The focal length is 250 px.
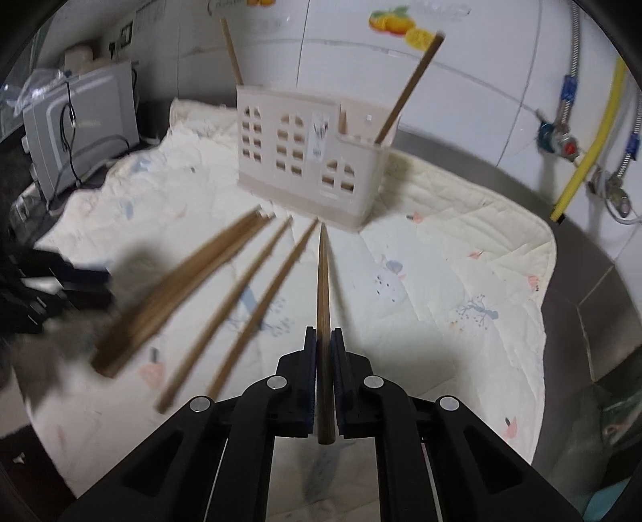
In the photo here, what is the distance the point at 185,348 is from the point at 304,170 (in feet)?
0.702

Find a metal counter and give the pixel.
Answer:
[582, 313]

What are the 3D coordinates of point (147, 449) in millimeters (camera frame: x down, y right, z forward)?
(49, -49, 43)

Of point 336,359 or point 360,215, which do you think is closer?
point 336,359

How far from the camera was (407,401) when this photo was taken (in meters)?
0.069

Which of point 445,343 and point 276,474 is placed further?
point 445,343

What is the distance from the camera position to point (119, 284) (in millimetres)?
191

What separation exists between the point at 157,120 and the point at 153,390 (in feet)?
2.161

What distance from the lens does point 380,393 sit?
74mm

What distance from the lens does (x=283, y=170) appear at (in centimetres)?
27.0

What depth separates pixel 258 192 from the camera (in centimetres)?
31.1

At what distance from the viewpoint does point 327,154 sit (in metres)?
0.233

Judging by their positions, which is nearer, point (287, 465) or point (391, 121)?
point (287, 465)

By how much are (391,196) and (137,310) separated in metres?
0.333

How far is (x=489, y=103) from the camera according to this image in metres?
0.213

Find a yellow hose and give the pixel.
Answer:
(606, 128)

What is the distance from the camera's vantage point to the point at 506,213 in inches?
10.48

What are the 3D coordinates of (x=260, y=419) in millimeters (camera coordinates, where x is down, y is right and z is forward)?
(43, -17, 62)

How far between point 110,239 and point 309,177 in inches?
10.46
